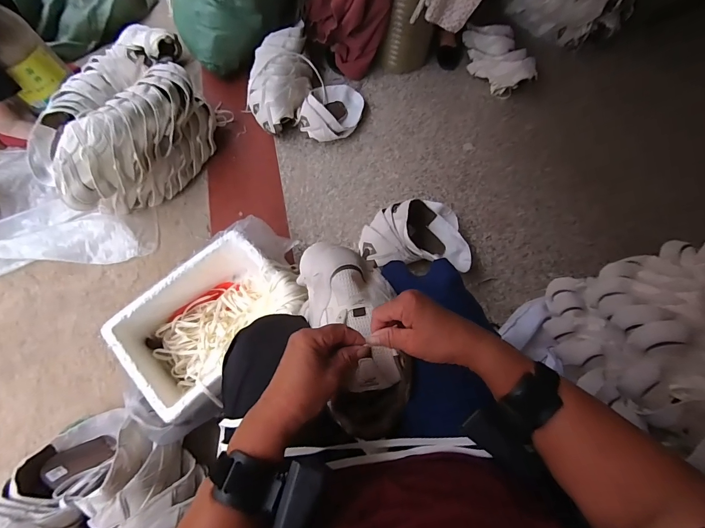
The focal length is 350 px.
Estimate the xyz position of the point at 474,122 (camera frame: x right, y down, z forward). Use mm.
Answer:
(424, -495, 1193)

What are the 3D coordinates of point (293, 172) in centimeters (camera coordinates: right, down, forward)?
(-18.3, -28.3, 107.5)

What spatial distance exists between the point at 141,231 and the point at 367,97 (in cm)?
85.4

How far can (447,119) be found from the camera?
1.199m

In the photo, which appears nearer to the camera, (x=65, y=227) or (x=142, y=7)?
(x=65, y=227)

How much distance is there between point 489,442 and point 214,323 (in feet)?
2.137

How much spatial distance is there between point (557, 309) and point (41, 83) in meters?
1.640

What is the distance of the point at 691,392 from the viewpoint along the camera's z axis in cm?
56.8

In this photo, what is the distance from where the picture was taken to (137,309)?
734 mm

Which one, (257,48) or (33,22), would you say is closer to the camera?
(257,48)

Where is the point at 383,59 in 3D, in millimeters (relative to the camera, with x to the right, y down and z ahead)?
(111, -738, 1236)

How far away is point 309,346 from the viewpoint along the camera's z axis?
334mm

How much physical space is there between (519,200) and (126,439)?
115.9cm

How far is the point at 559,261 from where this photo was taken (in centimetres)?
95.3

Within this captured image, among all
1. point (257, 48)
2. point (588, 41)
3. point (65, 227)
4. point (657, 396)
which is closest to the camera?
point (657, 396)

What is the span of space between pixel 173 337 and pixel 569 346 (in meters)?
0.883

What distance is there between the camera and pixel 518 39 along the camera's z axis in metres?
1.417

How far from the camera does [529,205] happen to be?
1.061 metres

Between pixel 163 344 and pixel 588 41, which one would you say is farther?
pixel 588 41

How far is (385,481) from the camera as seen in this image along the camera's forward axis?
1.093 feet

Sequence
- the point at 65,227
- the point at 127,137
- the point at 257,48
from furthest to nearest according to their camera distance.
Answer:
the point at 257,48, the point at 65,227, the point at 127,137

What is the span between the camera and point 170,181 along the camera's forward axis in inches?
39.97

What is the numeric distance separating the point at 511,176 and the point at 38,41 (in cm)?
153.6
